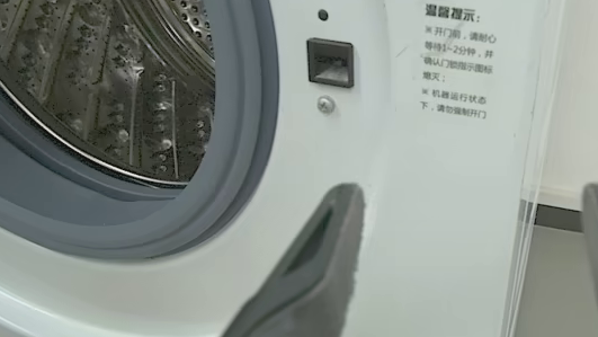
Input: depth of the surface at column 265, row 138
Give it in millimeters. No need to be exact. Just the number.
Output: 317
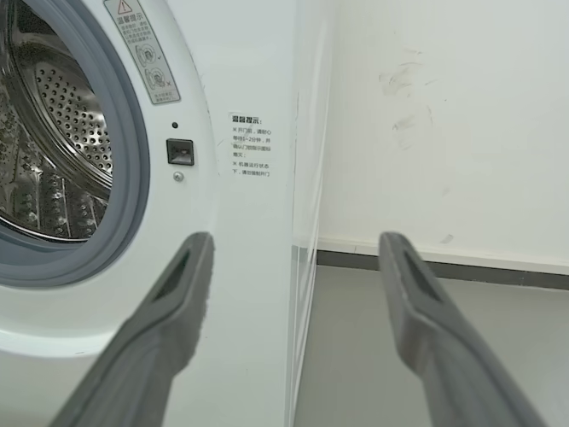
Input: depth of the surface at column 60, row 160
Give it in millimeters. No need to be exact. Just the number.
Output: 803
